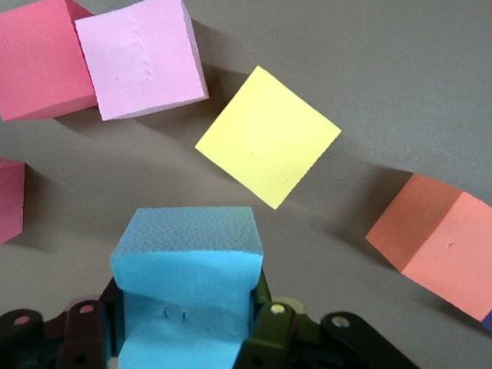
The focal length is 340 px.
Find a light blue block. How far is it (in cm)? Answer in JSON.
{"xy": [186, 264], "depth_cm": 12.6}
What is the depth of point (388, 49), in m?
0.244
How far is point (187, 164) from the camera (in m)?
0.266
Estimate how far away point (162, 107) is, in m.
0.220
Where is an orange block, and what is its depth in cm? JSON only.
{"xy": [432, 233], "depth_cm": 20.3}
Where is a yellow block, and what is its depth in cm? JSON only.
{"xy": [267, 139], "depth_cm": 19.9}
